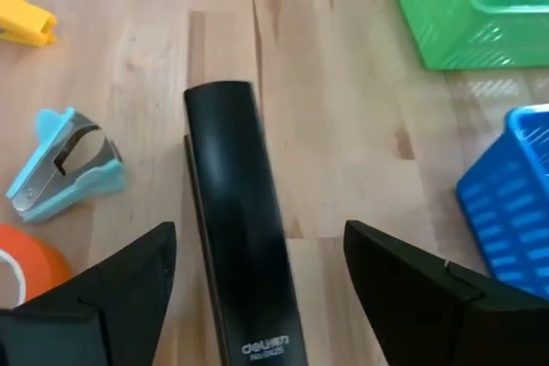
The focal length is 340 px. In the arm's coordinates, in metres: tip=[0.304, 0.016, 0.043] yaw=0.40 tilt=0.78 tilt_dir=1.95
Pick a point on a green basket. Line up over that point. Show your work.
Green basket: at (474, 34)
Spot straight below the gripper: (268, 240)
Error right in the image ≈ 0.120 m
Error up in the image ≈ 0.120 m
Image right, in the arm's axes = (cos(yaw), sin(yaw)) = (cos(0.40), sin(0.40)) = (0.921, 0.389)
Image up, in the arm's axes = (-sin(yaw), cos(yaw)) = (-0.389, 0.921)
Move = error right * image right + error up * image up = 0.120 * (0.921, 0.389) + 0.120 * (-0.389, 0.921) = (0.064, 0.157) m
New position = tip + move = (0.304, 0.016) + (0.064, 0.157) = (0.368, 0.173) m
Distance to move = sqrt(0.064^2 + 0.157^2) = 0.170 m
Lined up before the move (within 0.02 m)? 0.170 >= 0.02, so no
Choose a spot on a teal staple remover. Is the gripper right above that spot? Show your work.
Teal staple remover: at (46, 190)
Spot straight below the gripper: (268, 240)
Error right in the image ≈ -0.098 m
Error up in the image ≈ 0.032 m
Image right, in the arm's axes = (cos(yaw), sin(yaw)) = (cos(0.40), sin(0.40)) = (0.921, 0.389)
Image up, in the arm's axes = (-sin(yaw), cos(yaw)) = (-0.389, 0.921)
Move = error right * image right + error up * image up = -0.098 * (0.921, 0.389) + 0.032 * (-0.389, 0.921) = (-0.103, -0.009) m
New position = tip + move = (0.304, 0.016) + (-0.103, -0.009) = (0.201, 0.007) m
Distance to move = sqrt((-0.103)^2 + (-0.009)^2) = 0.103 m
Lined up (within 0.02 m)? 0.103 >= 0.02, so no
